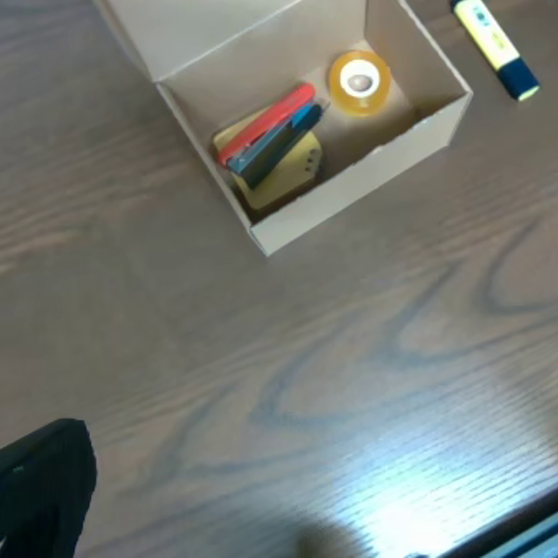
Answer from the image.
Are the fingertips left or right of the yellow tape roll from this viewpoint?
left
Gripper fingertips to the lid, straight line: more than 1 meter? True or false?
false
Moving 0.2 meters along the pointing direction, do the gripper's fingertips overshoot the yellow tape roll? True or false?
false
